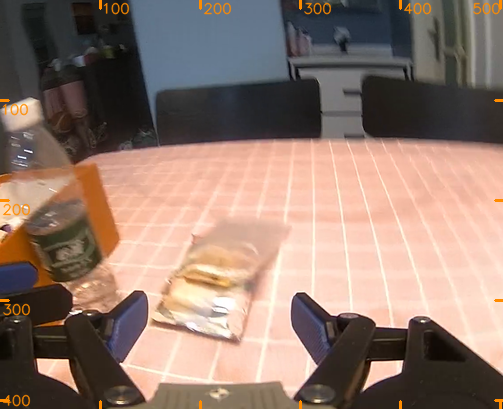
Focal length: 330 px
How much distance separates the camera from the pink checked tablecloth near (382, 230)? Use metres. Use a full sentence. Seen from the camera, the pink checked tablecloth near (382, 230) lies at a depth of 0.395 meters.
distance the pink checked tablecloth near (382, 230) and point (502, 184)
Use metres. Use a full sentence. The segment joining the pink checked tablecloth near (382, 230) and point (502, 184) has a length of 0.293 meters.
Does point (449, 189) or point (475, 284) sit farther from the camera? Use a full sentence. Of point (449, 189) and point (475, 284), the one farther from the camera is point (449, 189).
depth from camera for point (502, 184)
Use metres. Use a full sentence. From where the picture was taken, point (502, 184) is about 0.459 meters away.
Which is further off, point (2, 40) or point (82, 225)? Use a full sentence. Between point (2, 40) and point (82, 225), the more distant from the lens is point (2, 40).
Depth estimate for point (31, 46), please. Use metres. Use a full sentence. The photo places point (31, 46) at a depth of 2.150 meters.
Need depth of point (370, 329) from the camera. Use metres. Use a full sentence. Point (370, 329) lies at roughly 0.081 meters from the camera.
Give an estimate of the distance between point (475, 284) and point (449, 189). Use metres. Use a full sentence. The Euclidean distance from point (475, 284) to point (449, 189) measures 0.216 meters.
